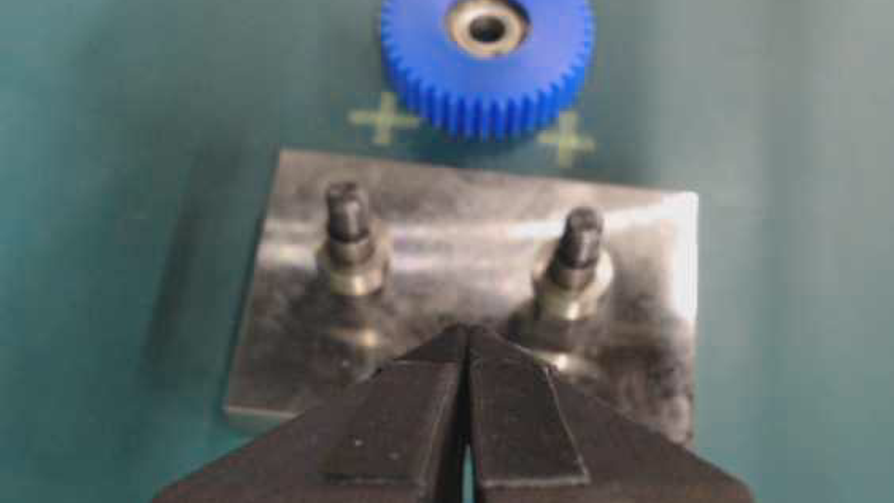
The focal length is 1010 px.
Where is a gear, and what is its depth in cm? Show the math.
Location: (485, 23)
Opposite edges: (381, 42), (593, 42)
Span in the image = 593 - 381 = 212 px
Real span: about 7.7 cm
Depth = focal length * real span / span in the image = 1010 * 7.7 / 212 = 36.7 cm
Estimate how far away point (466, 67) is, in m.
0.367
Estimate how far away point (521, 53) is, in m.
0.369
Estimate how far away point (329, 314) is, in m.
0.324
